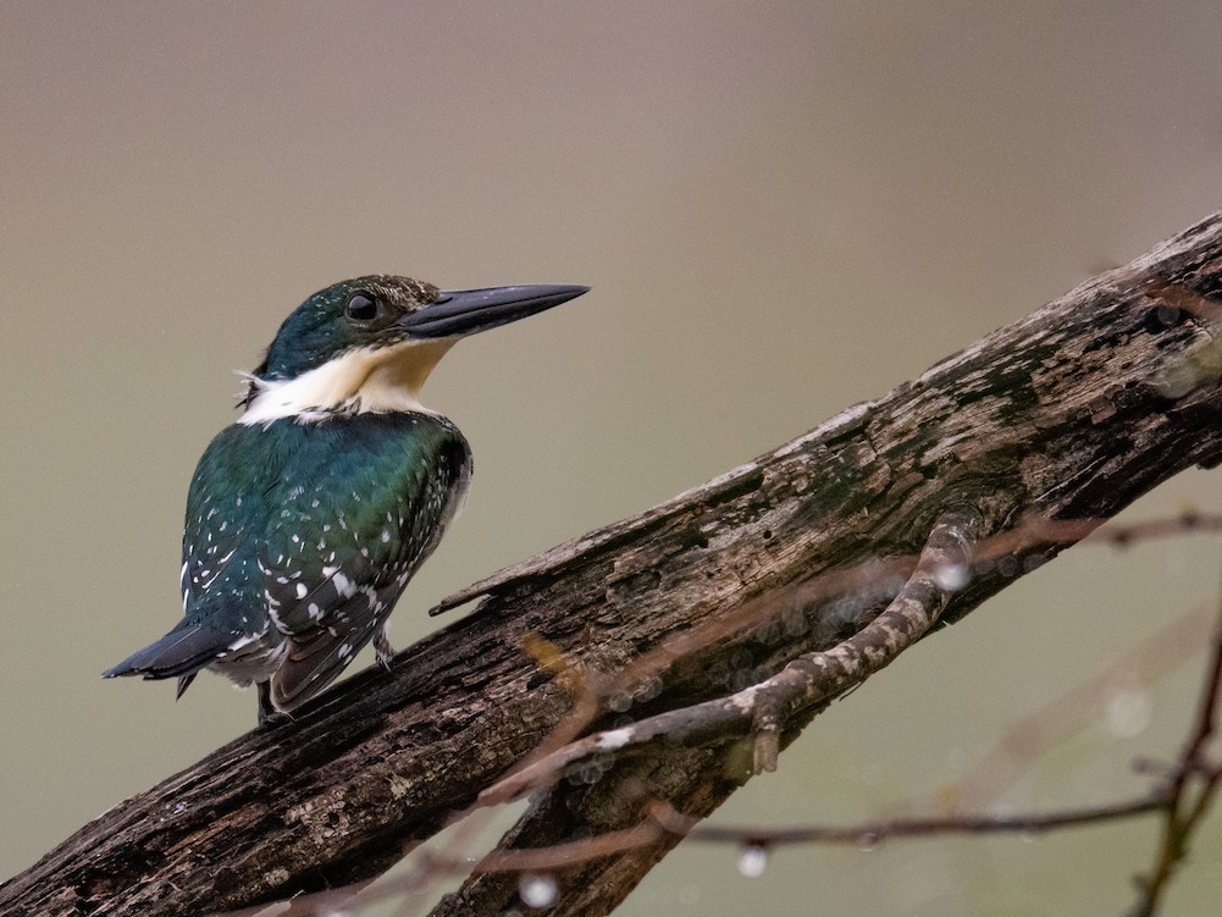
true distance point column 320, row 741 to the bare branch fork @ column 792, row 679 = 17.3 centimeters.
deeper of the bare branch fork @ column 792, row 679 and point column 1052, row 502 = Point column 1052, row 502.
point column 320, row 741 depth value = 55.7 centimeters.
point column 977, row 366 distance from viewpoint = 53.4 centimeters.
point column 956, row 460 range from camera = 52.8 centimeters.
